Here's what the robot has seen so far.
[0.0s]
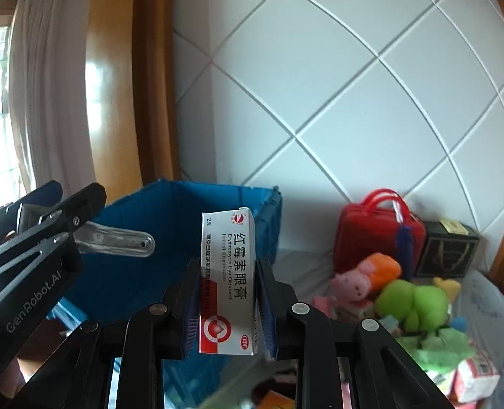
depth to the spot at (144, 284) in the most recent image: 632 mm
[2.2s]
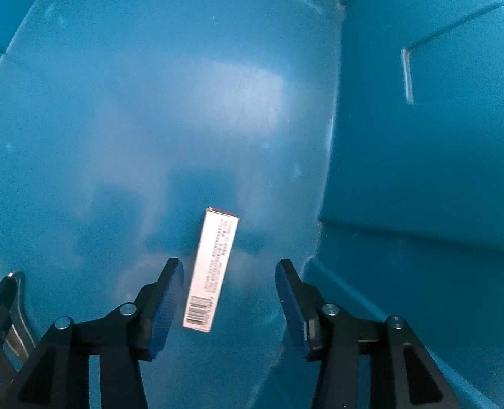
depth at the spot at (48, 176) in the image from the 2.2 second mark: 122 mm
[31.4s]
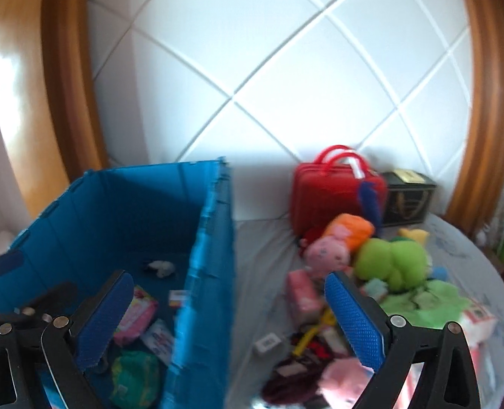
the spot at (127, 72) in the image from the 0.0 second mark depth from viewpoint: 640 mm
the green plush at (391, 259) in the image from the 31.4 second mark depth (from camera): 449 mm
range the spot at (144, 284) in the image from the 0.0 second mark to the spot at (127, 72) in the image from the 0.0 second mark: 736 mm
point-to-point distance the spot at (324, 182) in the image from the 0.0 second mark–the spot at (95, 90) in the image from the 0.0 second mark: 958 mm
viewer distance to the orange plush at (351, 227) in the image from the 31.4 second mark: 502 mm
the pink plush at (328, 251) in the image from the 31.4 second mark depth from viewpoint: 451 mm
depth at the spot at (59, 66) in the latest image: 403 mm
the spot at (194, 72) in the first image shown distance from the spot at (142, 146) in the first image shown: 337 mm
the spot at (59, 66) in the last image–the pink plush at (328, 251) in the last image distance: 867 mm
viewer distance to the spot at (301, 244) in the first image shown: 880 mm
